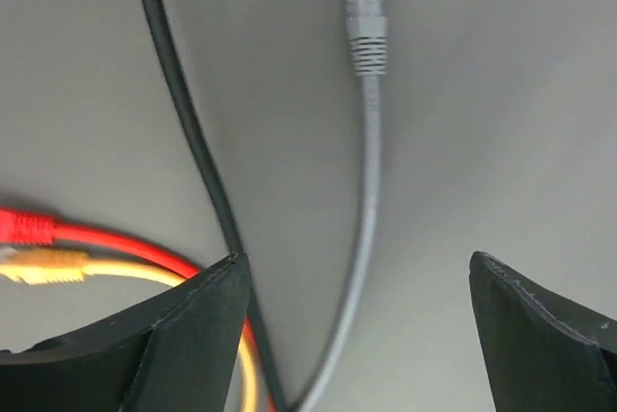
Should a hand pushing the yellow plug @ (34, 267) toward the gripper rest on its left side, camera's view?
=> Yes.
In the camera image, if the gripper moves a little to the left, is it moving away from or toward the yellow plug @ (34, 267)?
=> Toward.
